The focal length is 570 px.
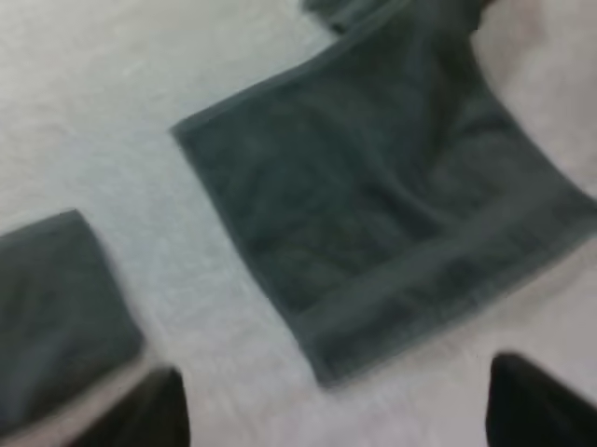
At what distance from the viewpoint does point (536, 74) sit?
21.26 inches

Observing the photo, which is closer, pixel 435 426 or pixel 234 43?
pixel 435 426

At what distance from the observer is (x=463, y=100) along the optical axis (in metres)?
0.509

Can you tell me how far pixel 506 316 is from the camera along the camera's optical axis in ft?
1.407

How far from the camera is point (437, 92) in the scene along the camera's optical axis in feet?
1.672

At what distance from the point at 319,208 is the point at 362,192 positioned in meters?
0.039

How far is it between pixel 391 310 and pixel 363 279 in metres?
0.032

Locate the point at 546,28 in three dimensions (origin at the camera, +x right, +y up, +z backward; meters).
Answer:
(0.231, 0.202, -0.562)

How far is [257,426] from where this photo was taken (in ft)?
1.346

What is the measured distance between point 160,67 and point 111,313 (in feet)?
0.798

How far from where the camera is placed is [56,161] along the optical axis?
491 millimetres

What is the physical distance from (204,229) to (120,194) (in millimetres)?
79

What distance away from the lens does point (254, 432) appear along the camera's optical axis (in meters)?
0.409

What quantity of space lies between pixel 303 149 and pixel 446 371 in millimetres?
217

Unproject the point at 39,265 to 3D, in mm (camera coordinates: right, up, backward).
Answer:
(-197, -23, -415)

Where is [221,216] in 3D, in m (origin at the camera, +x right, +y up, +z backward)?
(-0.073, 0.014, -0.465)

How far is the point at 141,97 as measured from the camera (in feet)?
1.709

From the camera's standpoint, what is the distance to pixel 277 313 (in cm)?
44.0

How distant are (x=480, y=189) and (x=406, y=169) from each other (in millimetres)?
63

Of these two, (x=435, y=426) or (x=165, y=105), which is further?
(x=165, y=105)

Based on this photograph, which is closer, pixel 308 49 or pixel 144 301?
pixel 144 301
